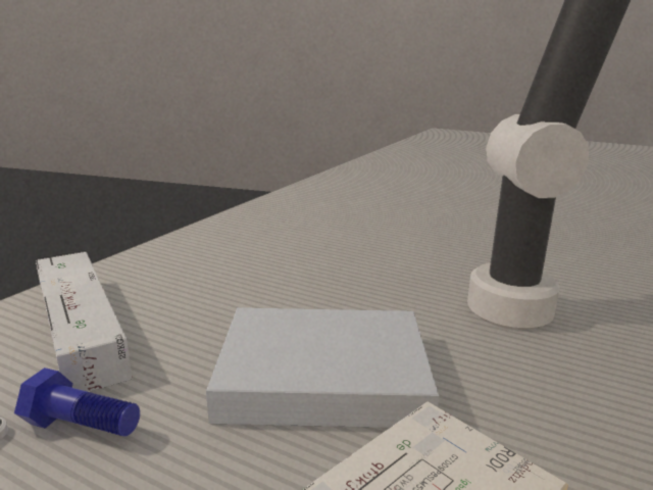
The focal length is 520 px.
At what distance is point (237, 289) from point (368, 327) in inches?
6.71

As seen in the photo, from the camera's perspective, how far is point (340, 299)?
1.632 ft

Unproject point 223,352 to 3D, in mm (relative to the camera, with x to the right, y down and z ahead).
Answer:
(-71, 75, 361)

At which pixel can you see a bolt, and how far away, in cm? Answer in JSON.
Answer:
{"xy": [72, 405], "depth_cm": 31.2}

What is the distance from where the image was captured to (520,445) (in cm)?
31.7

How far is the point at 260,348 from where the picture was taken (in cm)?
36.6

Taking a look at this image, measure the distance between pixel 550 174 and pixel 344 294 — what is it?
21.5 centimetres

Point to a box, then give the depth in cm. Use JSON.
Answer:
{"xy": [320, 369], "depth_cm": 34.4}

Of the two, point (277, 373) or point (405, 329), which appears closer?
point (277, 373)

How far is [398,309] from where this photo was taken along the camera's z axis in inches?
18.89

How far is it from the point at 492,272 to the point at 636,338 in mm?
129

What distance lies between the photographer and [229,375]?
0.336 metres

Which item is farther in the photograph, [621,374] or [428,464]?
[621,374]

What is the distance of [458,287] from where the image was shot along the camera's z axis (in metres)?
0.527

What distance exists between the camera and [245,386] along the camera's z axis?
0.325 metres

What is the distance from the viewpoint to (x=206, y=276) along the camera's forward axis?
1.783ft

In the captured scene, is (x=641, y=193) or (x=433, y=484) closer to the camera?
(x=433, y=484)

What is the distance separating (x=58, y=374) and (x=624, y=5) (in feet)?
1.530

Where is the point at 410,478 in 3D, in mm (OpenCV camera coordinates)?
(34, 93, 206)
